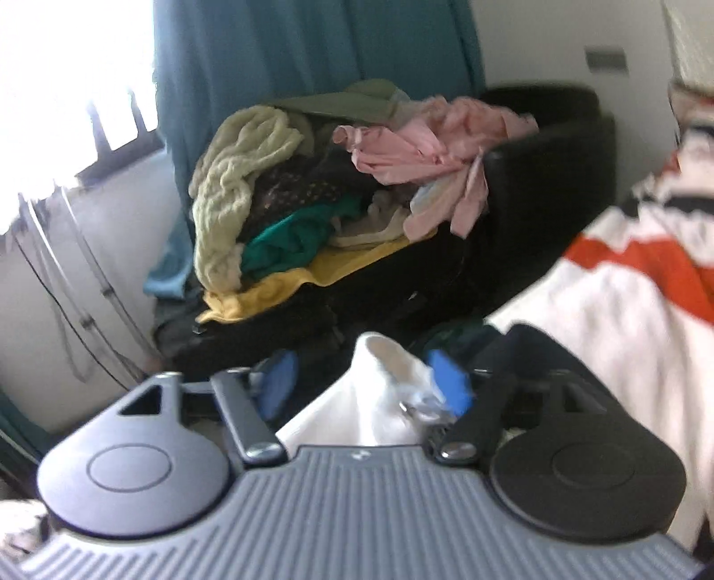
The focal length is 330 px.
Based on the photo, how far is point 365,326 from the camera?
77.0cm

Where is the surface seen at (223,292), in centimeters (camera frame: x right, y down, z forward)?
(-35.2, 3.0, 78.6)

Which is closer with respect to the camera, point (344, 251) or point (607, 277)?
point (607, 277)

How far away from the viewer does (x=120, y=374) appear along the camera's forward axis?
1070 mm

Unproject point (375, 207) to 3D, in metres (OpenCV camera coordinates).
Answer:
(0.030, -0.183, 0.829)

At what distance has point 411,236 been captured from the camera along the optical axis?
0.785 metres

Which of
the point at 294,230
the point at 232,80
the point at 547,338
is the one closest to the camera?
the point at 547,338

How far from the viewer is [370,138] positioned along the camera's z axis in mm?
833

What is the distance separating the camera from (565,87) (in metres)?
0.964

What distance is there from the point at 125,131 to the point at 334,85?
0.865 metres

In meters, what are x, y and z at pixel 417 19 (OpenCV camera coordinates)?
(0.236, -1.134, 1.103)

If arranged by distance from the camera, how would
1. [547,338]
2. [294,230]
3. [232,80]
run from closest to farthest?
[547,338]
[294,230]
[232,80]

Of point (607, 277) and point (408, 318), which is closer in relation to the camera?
point (607, 277)

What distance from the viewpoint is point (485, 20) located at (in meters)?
1.121

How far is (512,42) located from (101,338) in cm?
213.0

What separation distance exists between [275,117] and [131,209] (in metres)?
0.630

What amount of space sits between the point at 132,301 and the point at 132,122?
0.717 meters

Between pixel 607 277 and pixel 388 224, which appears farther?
pixel 388 224

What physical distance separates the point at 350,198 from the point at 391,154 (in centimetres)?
15.7

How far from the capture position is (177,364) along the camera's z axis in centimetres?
64.9

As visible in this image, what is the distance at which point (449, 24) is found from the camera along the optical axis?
115.9 centimetres

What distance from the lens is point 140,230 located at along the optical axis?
1.010m

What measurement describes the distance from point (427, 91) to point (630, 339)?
138.5cm
